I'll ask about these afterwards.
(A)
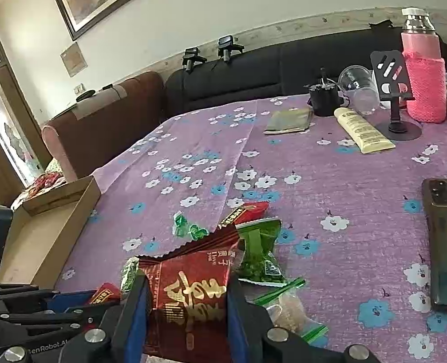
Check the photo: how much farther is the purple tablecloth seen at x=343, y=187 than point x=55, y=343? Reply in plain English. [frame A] The offset in depth of the purple tablecloth seen at x=343, y=187 relative to point x=55, y=343 is 0.158 m.
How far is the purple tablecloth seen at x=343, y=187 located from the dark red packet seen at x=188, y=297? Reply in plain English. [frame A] The 3D distance between the purple tablecloth seen at x=343, y=187 and the dark red packet seen at x=188, y=297 comes to 0.244 m.
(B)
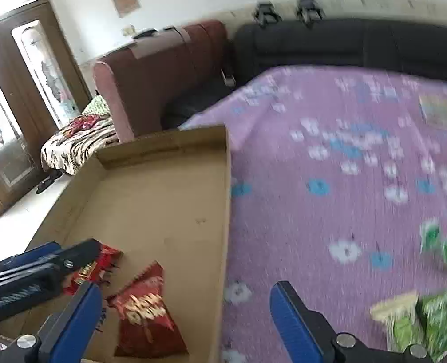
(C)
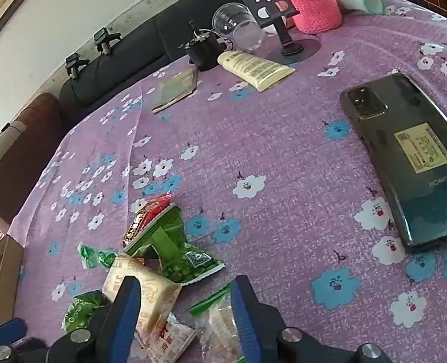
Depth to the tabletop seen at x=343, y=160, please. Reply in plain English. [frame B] By my estimate, the tabletop seen at x=343, y=160 is 0.303 m from the camera.
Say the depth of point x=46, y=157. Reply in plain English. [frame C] Along the camera's viewing axis, point x=46, y=157 is 1.439 m out.
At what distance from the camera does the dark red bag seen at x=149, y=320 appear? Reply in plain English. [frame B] The camera's distance to the dark red bag seen at x=149, y=320 comes out to 0.155 m.
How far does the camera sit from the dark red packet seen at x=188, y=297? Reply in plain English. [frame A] Along the camera's viewing axis, the dark red packet seen at x=188, y=297 is 0.099 m out.
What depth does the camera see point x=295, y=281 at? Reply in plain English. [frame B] Point x=295, y=281 lies at roughly 0.193 m from the camera.
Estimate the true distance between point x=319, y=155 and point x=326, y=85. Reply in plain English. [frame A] In the real scene, point x=319, y=155 and point x=326, y=85 are separated by 0.209 m, point to point.
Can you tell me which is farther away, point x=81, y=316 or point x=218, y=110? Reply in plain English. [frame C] Between point x=81, y=316 and point x=218, y=110, the object deeper in the scene is point x=218, y=110.
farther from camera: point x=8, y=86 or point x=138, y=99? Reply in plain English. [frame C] Between point x=138, y=99 and point x=8, y=86, the one that lies farther from the camera is point x=8, y=86.
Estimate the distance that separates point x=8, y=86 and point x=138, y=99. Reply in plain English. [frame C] The actual distance between point x=8, y=86 and point x=138, y=99 is close to 1.910 m.
